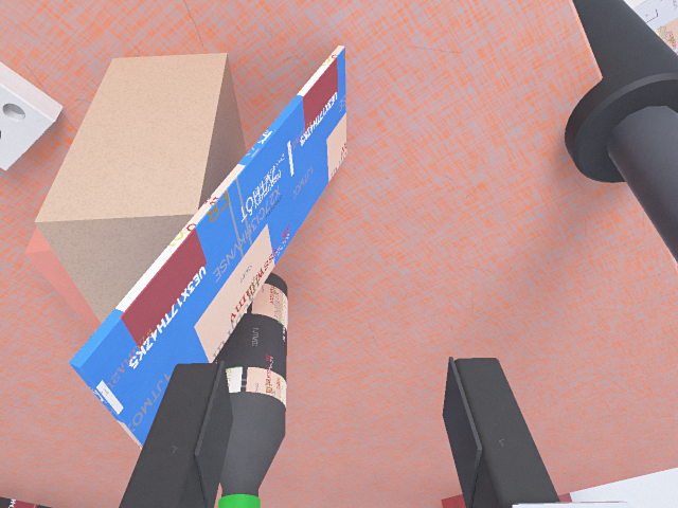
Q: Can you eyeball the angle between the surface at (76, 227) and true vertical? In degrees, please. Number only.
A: 90
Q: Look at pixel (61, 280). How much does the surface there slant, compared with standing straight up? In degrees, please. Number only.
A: 90
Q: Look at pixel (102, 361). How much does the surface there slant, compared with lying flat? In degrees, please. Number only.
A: 64
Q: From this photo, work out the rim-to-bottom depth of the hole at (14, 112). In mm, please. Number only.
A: 7
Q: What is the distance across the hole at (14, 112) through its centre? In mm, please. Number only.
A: 13
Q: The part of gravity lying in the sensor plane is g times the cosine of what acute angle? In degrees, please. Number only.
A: 41
